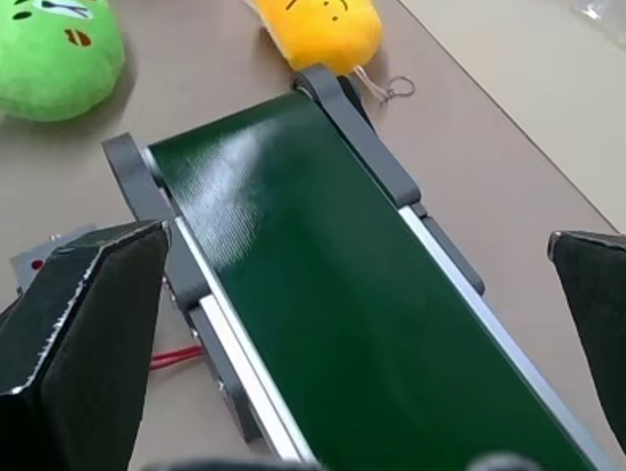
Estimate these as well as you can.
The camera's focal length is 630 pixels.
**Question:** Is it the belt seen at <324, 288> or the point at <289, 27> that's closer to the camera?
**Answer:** I'd say the belt seen at <324, 288>.

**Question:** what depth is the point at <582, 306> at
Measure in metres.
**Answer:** The point at <582, 306> sits about 0.095 m away.

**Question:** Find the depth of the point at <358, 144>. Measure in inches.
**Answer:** That's 10.7 in.

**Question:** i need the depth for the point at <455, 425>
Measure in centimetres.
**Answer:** It's roughly 20.7 cm from the lens.

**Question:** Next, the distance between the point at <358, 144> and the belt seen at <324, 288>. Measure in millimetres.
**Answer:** Just about 73 mm.

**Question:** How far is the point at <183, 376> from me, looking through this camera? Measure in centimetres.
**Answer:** 28.3 cm.

